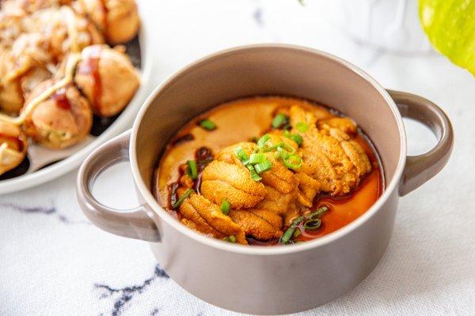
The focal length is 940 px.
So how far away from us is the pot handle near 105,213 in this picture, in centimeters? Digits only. 37.0
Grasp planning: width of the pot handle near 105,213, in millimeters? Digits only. 25
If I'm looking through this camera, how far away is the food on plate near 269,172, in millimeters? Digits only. 386
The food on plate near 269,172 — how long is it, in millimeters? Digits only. 95
